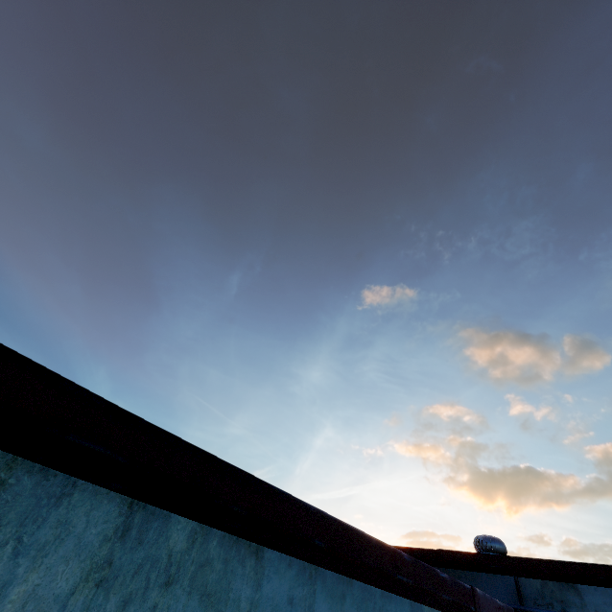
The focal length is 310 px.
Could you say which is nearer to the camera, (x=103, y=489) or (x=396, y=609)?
(x=103, y=489)

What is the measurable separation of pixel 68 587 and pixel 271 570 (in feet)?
3.20

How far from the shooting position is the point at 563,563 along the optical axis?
15.9ft

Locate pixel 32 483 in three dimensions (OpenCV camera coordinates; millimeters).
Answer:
(-960, 624, 1076)

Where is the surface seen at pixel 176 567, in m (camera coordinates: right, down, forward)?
(-0.56, 1.12, 1.32)

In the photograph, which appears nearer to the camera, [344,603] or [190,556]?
[190,556]

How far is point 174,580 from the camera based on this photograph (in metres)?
1.30

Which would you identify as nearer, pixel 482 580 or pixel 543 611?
pixel 543 611

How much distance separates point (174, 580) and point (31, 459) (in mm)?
775

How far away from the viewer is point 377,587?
2.18m

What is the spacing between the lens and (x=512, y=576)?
514 cm

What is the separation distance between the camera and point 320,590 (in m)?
1.84

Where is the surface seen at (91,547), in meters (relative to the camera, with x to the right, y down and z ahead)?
(-0.79, 0.89, 1.14)

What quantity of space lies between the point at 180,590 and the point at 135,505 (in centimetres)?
42

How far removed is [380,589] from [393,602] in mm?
204

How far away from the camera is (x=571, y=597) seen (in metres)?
4.65

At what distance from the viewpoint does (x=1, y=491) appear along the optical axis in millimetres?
1017

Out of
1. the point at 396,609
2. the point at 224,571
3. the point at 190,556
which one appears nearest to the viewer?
the point at 190,556

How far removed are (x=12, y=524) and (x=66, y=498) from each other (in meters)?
0.15

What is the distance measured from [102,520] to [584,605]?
22.7 feet

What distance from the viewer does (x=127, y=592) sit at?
46.0 inches

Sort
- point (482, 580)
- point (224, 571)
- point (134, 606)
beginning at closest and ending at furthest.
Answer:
1. point (134, 606)
2. point (224, 571)
3. point (482, 580)

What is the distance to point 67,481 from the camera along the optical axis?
115 centimetres
